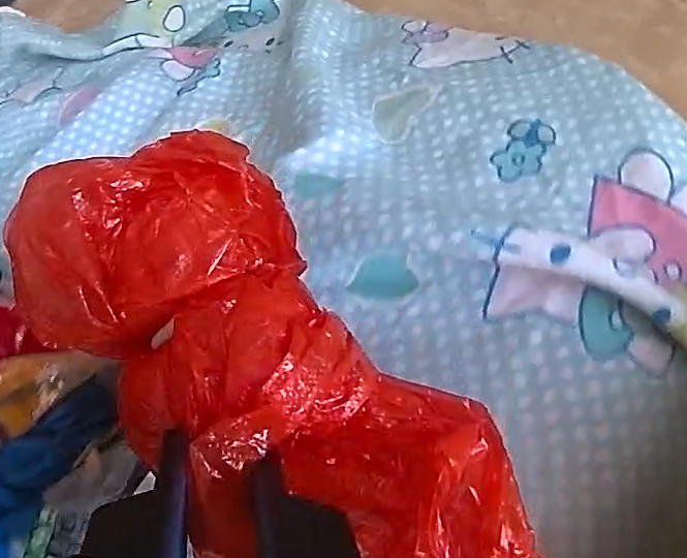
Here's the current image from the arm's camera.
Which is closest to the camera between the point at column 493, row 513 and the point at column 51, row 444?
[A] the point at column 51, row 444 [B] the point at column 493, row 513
B

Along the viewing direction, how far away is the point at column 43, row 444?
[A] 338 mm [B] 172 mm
B

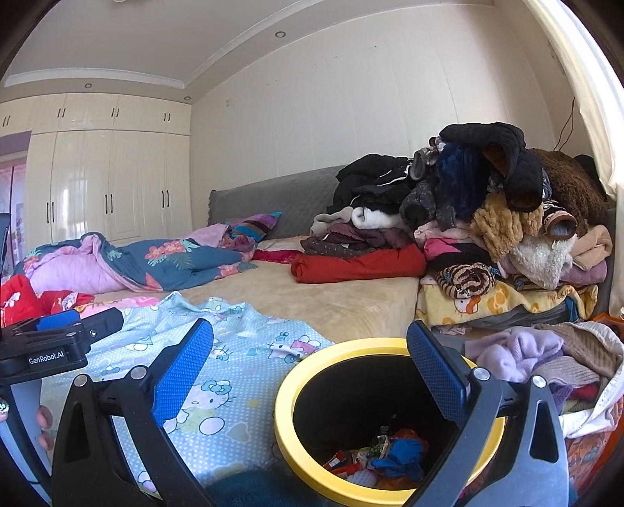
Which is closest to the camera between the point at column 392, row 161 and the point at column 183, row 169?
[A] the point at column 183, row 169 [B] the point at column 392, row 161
B

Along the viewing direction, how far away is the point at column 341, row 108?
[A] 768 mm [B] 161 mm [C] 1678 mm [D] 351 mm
C

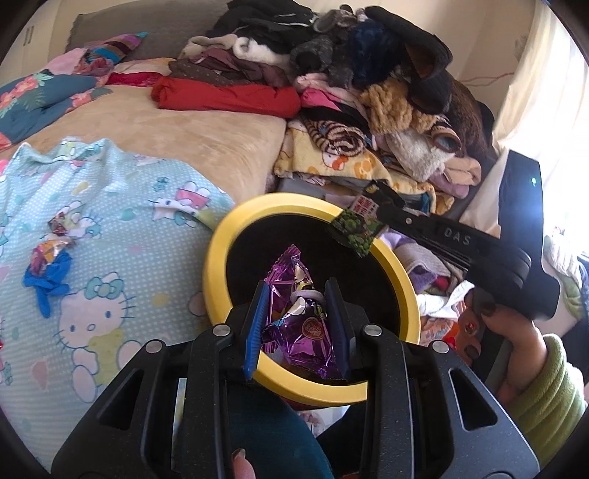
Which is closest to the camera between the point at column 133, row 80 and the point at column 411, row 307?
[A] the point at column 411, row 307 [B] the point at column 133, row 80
A

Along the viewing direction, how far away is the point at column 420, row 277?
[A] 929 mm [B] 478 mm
B

